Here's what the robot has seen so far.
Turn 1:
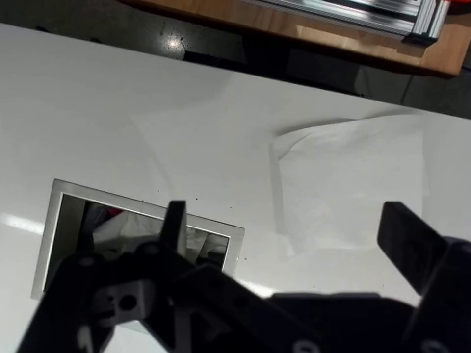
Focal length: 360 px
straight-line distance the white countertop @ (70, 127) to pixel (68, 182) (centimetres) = 8.1
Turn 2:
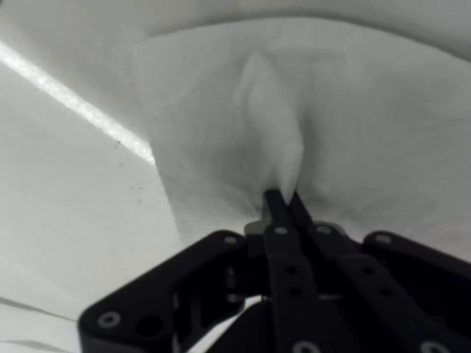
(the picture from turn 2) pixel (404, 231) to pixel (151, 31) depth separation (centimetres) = 3.3
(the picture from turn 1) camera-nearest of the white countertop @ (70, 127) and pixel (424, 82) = white countertop @ (70, 127)
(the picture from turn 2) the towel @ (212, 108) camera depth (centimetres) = 15.9
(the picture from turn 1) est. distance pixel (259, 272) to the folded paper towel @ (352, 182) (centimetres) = 17.4
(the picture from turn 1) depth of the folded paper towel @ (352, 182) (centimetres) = 48.0
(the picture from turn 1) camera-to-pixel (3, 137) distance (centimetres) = 52.3
